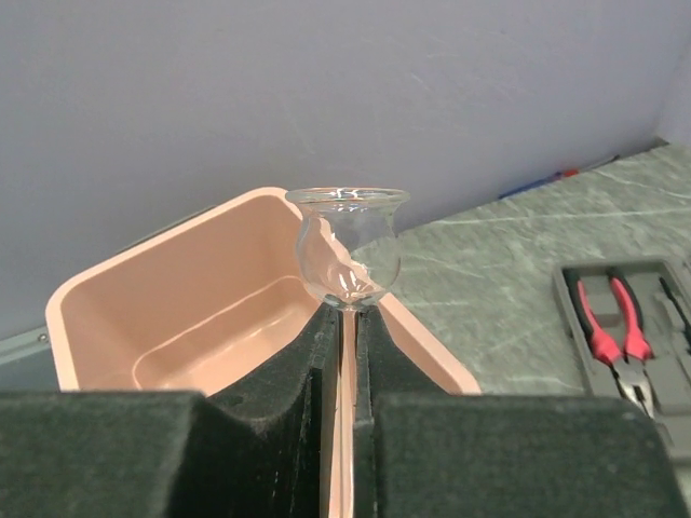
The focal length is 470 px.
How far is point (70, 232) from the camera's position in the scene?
48.7 centimetres

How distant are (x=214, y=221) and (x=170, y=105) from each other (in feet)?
0.388

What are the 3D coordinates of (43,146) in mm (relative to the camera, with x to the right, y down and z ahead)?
(-267, -100, 425)

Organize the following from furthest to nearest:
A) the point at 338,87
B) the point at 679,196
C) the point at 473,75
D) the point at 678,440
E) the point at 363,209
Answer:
1. the point at 679,196
2. the point at 473,75
3. the point at 338,87
4. the point at 678,440
5. the point at 363,209

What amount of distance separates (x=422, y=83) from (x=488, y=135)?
0.122 meters

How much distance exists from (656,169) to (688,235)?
0.408 feet

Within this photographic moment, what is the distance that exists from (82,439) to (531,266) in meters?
0.524

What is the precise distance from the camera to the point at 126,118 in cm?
43.0

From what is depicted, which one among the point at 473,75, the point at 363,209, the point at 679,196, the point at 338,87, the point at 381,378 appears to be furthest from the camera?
the point at 679,196

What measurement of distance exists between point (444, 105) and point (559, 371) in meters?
0.305

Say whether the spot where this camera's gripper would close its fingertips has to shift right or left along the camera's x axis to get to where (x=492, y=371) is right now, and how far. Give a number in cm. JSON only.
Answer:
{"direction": "right", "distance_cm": 13.5}

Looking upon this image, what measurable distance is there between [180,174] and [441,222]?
30.4 cm

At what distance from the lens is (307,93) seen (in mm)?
463

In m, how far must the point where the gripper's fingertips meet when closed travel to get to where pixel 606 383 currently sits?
0.330

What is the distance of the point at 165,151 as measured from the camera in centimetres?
46.1

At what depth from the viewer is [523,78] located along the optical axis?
0.525 metres

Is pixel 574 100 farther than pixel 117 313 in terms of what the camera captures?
Yes

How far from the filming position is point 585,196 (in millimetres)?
568

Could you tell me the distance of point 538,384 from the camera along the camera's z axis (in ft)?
1.351

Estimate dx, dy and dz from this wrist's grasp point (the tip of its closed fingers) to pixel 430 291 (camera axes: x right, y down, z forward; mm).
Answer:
(91, 18, 356)

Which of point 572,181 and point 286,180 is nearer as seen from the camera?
point 286,180

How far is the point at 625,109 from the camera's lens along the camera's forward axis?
60.5cm

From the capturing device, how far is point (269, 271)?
473 millimetres

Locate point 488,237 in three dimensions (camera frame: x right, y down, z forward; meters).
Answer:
(0.170, -0.025, 0.547)

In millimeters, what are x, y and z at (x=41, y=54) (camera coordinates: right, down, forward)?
(-241, -163, 380)

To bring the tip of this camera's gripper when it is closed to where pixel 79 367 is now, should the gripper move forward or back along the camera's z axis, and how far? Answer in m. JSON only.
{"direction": "forward", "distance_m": 0.181}

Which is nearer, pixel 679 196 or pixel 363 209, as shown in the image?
pixel 363 209
